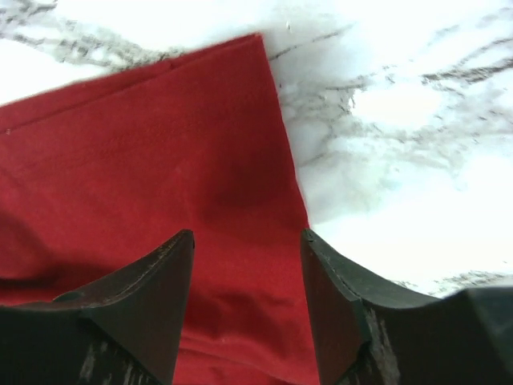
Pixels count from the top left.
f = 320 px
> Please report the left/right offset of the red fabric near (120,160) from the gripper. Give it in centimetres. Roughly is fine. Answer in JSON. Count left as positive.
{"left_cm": 5}
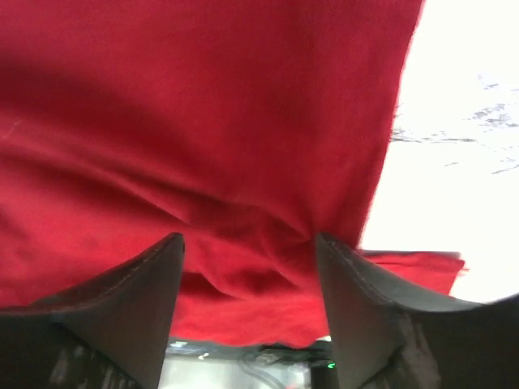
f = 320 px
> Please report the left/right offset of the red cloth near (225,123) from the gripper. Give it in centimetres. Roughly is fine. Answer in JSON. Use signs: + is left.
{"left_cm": 1}
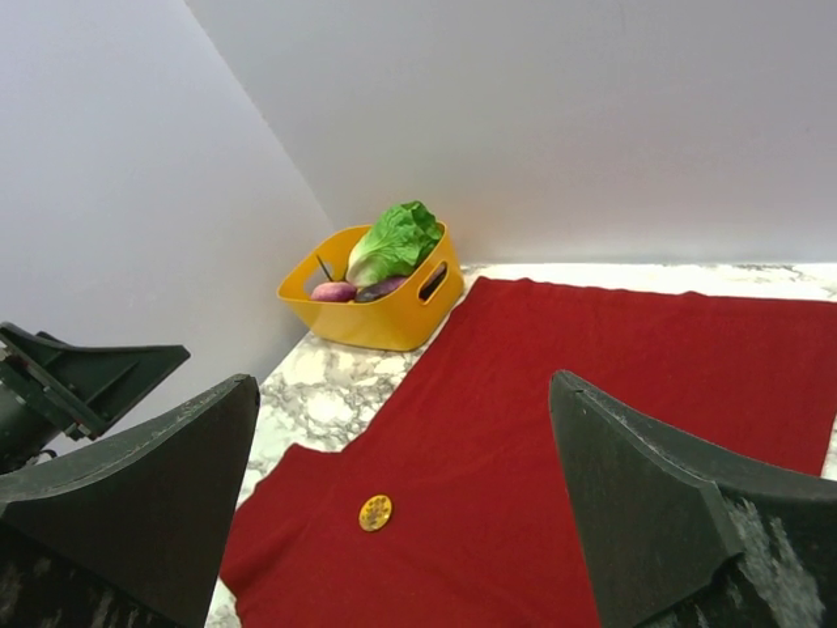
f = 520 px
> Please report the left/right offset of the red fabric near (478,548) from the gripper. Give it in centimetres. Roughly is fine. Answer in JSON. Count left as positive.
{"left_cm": -6}
